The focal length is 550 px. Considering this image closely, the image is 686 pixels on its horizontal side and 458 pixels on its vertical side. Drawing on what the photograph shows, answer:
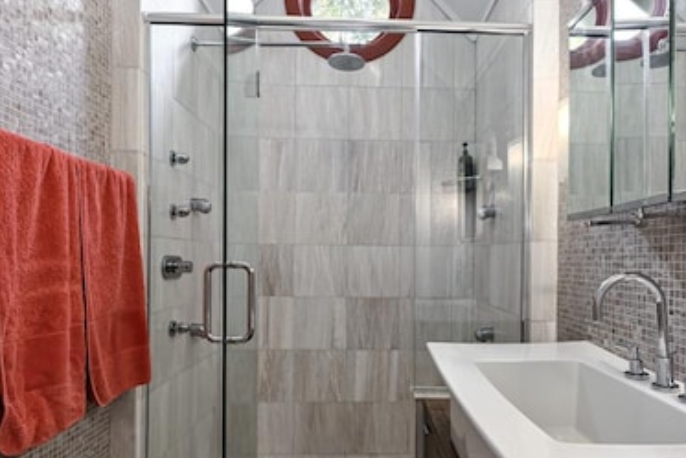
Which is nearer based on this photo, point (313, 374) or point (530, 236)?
point (530, 236)

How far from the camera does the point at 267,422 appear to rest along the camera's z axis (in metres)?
2.99

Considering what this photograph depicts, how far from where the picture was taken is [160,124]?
2.25m

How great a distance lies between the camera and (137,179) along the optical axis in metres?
2.13

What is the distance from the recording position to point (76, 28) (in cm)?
195

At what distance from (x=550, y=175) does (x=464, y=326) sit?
71cm

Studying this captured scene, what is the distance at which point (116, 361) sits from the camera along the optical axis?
184 centimetres

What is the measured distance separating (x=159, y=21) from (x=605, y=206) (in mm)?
1766

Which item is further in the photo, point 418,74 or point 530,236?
point 418,74

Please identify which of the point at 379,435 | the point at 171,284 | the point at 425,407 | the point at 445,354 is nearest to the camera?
the point at 445,354

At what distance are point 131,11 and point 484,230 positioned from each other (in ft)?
5.25

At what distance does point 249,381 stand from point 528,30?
175 centimetres

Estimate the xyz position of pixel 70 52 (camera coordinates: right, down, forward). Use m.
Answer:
(-0.88, -0.57, 1.91)

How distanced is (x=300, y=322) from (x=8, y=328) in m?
1.81

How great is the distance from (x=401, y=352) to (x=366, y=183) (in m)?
0.95

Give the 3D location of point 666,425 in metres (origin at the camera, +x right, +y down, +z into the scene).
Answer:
(0.66, 0.40, 1.04)

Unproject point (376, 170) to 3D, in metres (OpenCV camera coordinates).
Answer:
(0.19, -0.31, 2.99)

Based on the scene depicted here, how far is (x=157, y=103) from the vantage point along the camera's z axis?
224 cm

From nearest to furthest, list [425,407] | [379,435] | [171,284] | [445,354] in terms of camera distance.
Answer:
[445,354] < [425,407] < [171,284] < [379,435]

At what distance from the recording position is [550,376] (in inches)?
57.5

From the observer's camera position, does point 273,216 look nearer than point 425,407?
No

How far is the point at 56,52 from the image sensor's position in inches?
71.9

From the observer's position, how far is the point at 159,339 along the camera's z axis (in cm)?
215
